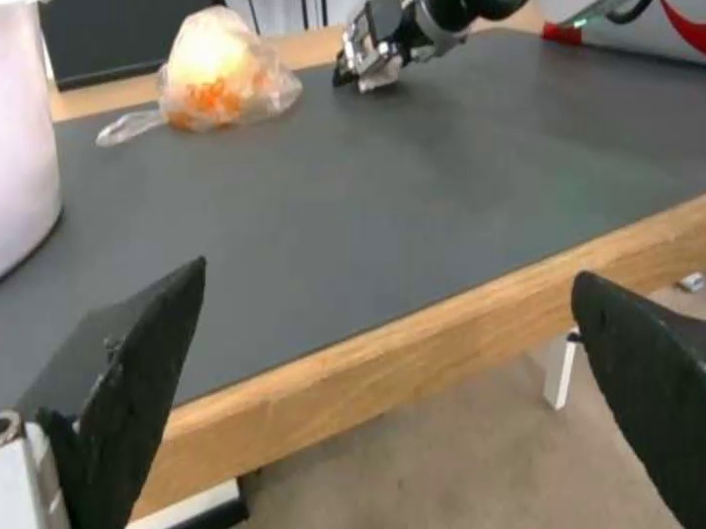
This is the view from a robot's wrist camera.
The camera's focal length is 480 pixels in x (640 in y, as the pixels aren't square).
The surface at <87, 513> and the surface at <38, 82>: distance? Report lengths in inches. That's roughly 8.7in.
is the surface at <372, 379> nearer to camera compared to the surface at <83, 403>
Write 1 for yes and 0 for no. 0
Of the surface at <87, 513> and the surface at <78, 11>, which lies nearer to the camera? Looks like the surface at <87, 513>.
Compared with the surface at <366, 85>, is the surface at <38, 82> farther from the camera? Write 1 for yes and 0 for no. 0
What's the z-distance of the surface at <419, 98> from the camera? Report lengths in inches. The surface at <419, 98> sits about 15.4in away.
Give the 3D distance separating the surface at <83, 403> and the surface at <366, 85>. Report lengths in inches. roughly 14.1in
